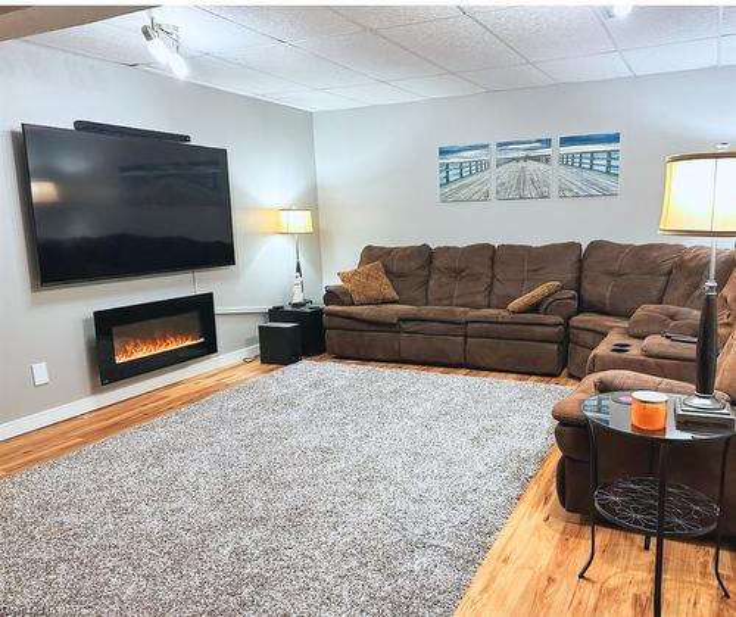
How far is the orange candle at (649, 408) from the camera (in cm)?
182.2
